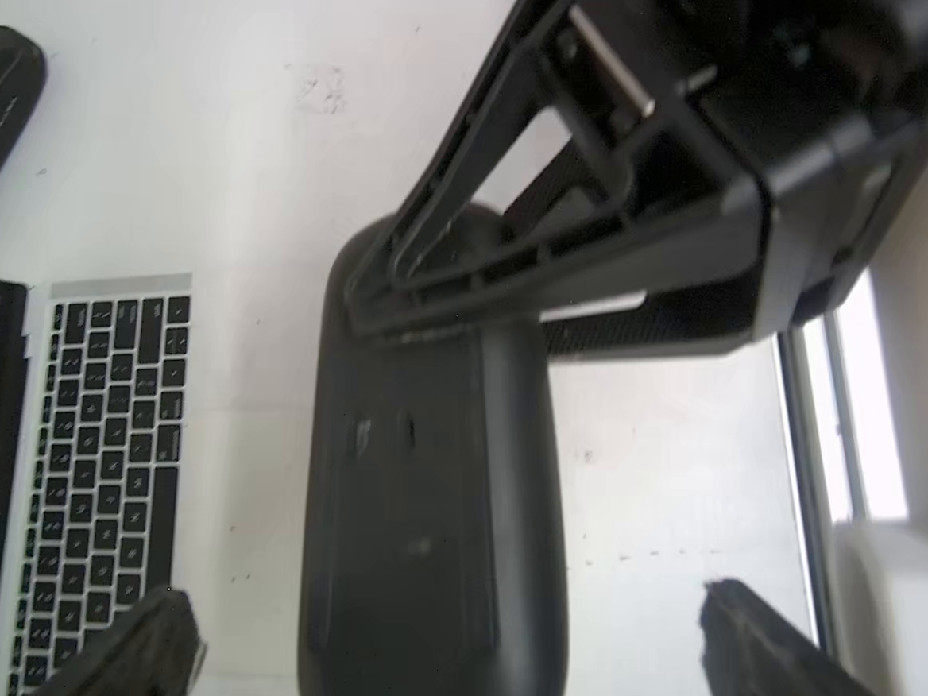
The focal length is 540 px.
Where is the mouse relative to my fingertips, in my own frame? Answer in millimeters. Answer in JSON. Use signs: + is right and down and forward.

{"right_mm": -4, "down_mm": -9, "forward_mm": 16}

